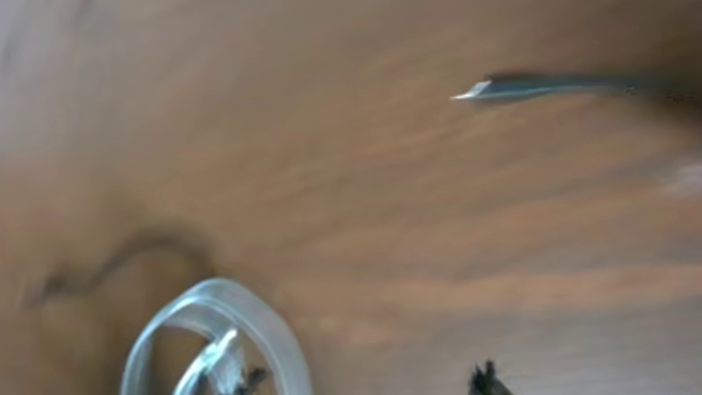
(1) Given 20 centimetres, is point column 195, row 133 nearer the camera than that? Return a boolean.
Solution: False
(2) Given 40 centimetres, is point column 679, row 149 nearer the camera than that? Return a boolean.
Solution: True
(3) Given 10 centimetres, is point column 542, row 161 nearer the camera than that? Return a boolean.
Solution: False
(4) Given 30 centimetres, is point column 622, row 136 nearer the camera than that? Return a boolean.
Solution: True
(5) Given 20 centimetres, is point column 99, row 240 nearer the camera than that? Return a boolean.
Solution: False
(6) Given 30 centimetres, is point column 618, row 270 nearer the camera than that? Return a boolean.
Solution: True
